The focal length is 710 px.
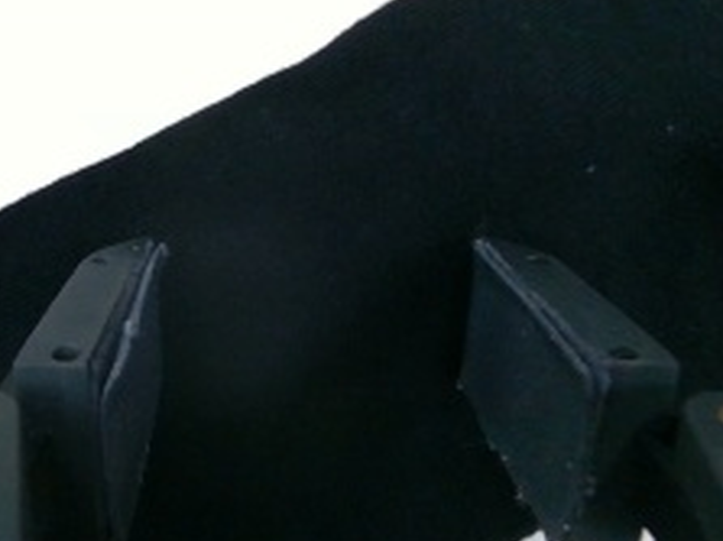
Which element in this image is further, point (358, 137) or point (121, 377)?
point (358, 137)

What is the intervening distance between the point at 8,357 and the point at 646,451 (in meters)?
0.077

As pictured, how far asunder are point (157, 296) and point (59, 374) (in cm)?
2.6

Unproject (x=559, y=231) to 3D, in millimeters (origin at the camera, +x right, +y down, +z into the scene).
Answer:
(27, -6, 105)

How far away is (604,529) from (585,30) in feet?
0.221

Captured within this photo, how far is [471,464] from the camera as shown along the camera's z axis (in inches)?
3.97

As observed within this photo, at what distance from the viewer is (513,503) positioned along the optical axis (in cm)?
10.1

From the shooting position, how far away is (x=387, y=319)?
9.9 cm

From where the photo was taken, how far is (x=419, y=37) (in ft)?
0.330

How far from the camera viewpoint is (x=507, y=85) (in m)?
0.103

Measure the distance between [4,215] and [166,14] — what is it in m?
0.042

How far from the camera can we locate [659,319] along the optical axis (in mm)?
108

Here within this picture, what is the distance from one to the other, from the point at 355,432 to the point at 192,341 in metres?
0.025

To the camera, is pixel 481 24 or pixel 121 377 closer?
pixel 121 377

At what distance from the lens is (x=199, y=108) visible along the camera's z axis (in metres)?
0.109

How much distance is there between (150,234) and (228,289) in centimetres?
1.3

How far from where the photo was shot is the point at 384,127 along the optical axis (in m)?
0.099

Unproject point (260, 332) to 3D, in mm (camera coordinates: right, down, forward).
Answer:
(-14, 8, 95)

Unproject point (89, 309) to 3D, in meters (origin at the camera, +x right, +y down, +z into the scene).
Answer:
(-0.031, 0.004, 0.077)

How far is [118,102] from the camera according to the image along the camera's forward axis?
0.110 m
